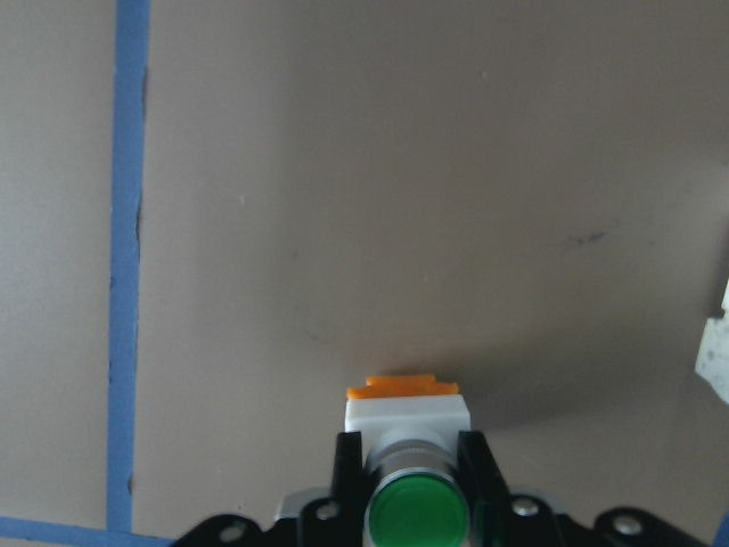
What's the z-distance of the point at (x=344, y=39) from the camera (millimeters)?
Roughly 158 mm.
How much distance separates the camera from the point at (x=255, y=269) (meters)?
It's about 0.178 m away.
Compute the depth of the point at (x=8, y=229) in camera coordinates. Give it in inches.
The point at (x=8, y=229) sits about 6.9 in away.
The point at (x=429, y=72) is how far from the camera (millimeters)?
That's 160 mm.
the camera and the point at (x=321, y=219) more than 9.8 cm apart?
Yes.
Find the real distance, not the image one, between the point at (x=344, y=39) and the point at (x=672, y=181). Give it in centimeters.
Roughly 11.3 cm in a straight line.
